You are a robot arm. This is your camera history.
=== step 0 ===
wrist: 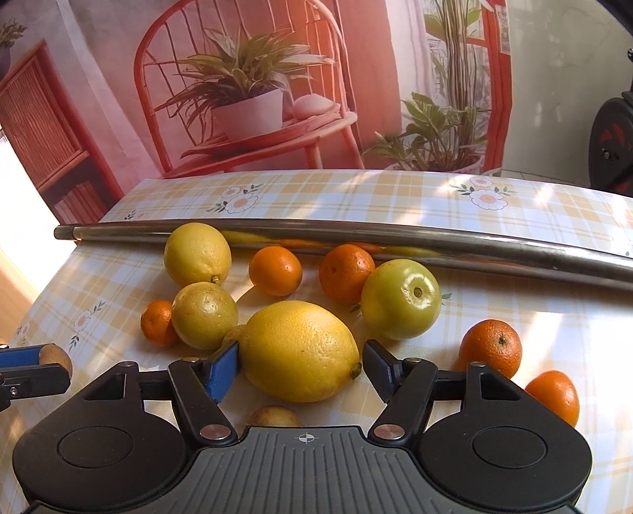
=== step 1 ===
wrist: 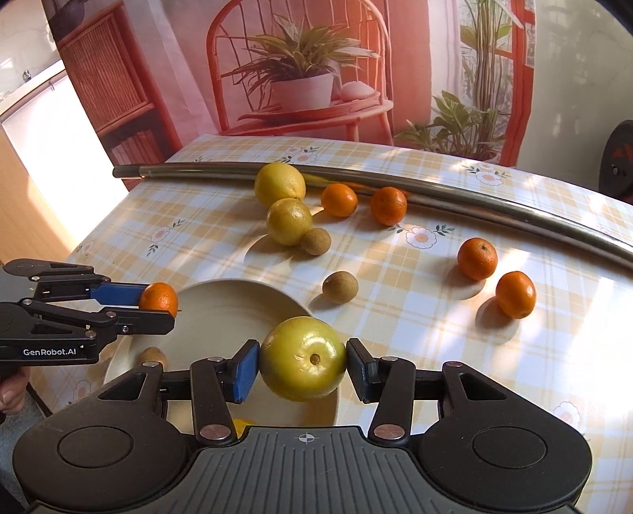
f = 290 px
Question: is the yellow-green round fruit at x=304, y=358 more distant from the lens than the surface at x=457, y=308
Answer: No.

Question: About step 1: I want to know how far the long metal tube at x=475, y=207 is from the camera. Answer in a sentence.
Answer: From where the picture was taken, the long metal tube at x=475, y=207 is about 262 millimetres away.

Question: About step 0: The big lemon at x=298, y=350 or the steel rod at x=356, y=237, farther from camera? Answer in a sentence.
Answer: Between the big lemon at x=298, y=350 and the steel rod at x=356, y=237, the object deeper in the scene is the steel rod.

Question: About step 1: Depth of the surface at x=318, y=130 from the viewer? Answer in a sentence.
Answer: In camera coordinates, the surface at x=318, y=130 has a depth of 651 millimetres.

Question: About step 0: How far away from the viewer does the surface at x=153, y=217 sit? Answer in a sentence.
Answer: Relative to the camera, the surface at x=153, y=217 sits at a depth of 371 millimetres.

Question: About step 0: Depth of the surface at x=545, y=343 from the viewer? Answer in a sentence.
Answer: From the look of it, the surface at x=545, y=343 is 138 millimetres from the camera.

